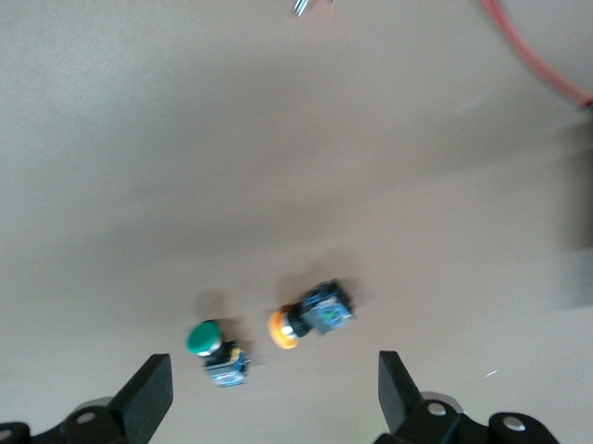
Seen from the camera, the surface at 179,19 lies at a depth of 0.238 metres.
The depth at the surface at 527,247 is 0.309 metres.
Measured from the camera, the surface at 115,424 is 0.102 metres away.
Looking at the surface at 518,366 and the surface at 370,105, what sits nearer the lens is the surface at 370,105.
The estimated depth of the surface at 165,328 from the camera is 0.408 metres.
The range from the camera to the surface at 82,309 is 0.400 metres.
The straight-line distance between the surface at 518,366 and the surface at 370,105 is 0.336 metres.
